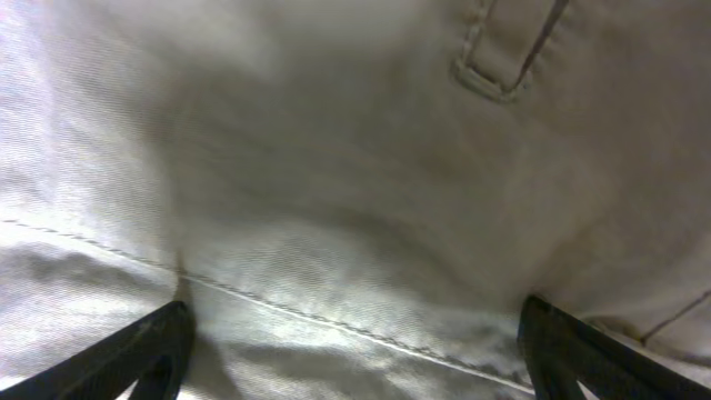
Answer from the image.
| distance from camera to the surface at [481, 117] | 8 cm. |
| further back: the surface at [639, 22] or the surface at [193, 275] | The surface at [193, 275]. |
| the surface at [64, 36] depth value | 8 cm. |
| the surface at [336, 145] range from camera | 8 cm. |
| the surface at [546, 240] camera depth | 9 cm. |
| the surface at [197, 50] depth from viewpoint | 8 cm. |
